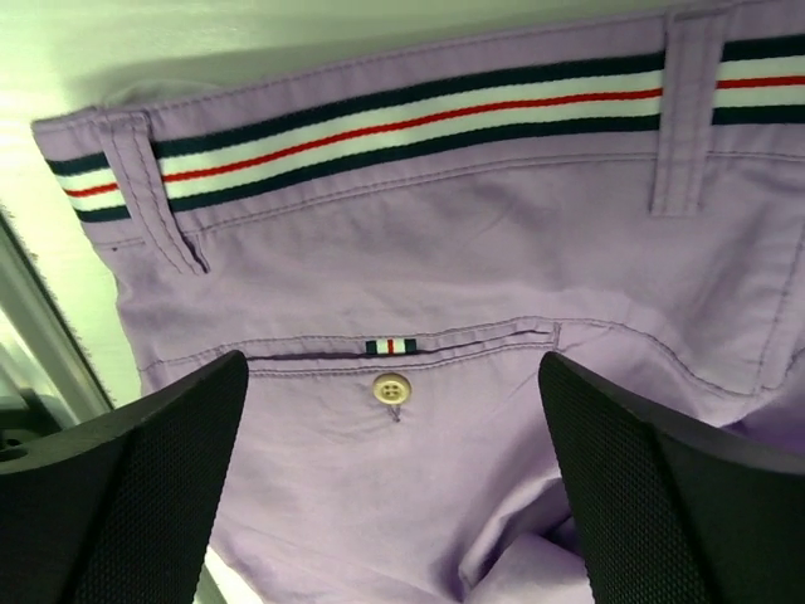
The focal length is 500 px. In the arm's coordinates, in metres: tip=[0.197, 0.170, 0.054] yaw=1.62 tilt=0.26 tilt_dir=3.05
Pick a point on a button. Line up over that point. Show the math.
Button: at (393, 389)
Spot straight below the gripper: (389, 286)
Error right in the image ≈ 0.001 m
Error up in the image ≈ -0.049 m
Image right, in the arm's axes = (cos(yaw), sin(yaw)) = (cos(1.62), sin(1.62)) = (-0.049, 0.999)
Image up, in the arm's axes = (-sin(yaw), cos(yaw)) = (-0.999, -0.049)
Move = error right × image right + error up × image up = 0.001 × (-0.049, 0.999) + (-0.049) × (-0.999, -0.049) = (0.049, 0.003) m
Goal = tip + move = (0.197, 0.170) + (0.049, 0.003) = (0.246, 0.173) m
Length of the move = √(0.049² + 0.003²) = 0.049 m
Lined up before moving (within 0.02 m)? 0.049 ≥ 0.02, so no
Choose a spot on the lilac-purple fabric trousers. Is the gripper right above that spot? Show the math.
Lilac-purple fabric trousers: at (580, 189)
Spot straight below the gripper: (389, 286)
Error right in the image ≈ 0.064 m
Error up in the image ≈ 0.039 m
Image right, in the arm's axes = (cos(yaw), sin(yaw)) = (cos(1.62), sin(1.62)) = (-0.049, 0.999)
Image up, in the arm's axes = (-sin(yaw), cos(yaw)) = (-0.999, -0.049)
Move = error right × image right + error up × image up = 0.064 × (-0.049, 0.999) + 0.039 × (-0.999, -0.049) = (-0.042, 0.062) m
Goal = tip + move = (0.197, 0.170) + (-0.042, 0.062) = (0.155, 0.232) m
Length of the move = √((-0.042)² + 0.062²) = 0.075 m
Lined up (within 0.02 m)? 0.075 ≥ 0.02, so no
